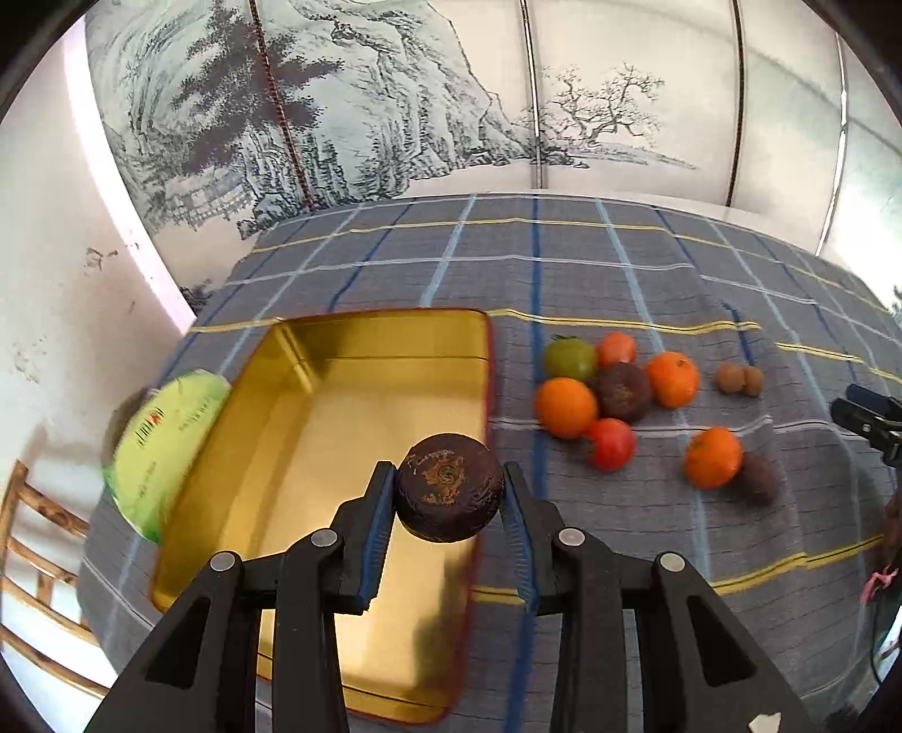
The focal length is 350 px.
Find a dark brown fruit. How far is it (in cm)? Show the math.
Location: (449, 482)
Edges: (394, 487), (503, 487)
Size in pixels = 503 - 394 = 109 px
Actual size ≈ 3.4 cm
Distance = focal length · actual size / size in pixels = 350 · 3.4 / 109 = 10.9 cm
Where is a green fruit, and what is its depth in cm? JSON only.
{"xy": [568, 357], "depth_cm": 21.4}
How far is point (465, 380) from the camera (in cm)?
25.0
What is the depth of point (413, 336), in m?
0.254
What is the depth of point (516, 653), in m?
0.129
